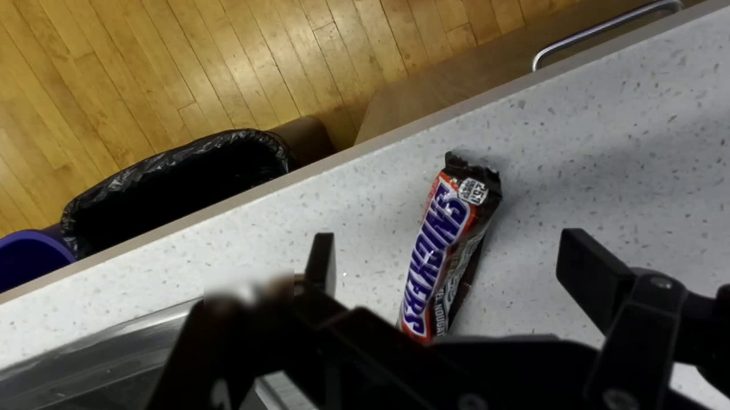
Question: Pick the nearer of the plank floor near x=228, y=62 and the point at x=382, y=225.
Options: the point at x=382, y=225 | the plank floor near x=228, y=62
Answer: the point at x=382, y=225

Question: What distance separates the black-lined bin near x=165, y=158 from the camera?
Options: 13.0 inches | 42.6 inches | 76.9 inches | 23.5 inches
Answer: 23.5 inches

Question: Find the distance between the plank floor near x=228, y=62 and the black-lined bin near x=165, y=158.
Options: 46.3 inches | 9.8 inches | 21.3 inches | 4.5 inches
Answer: 21.3 inches

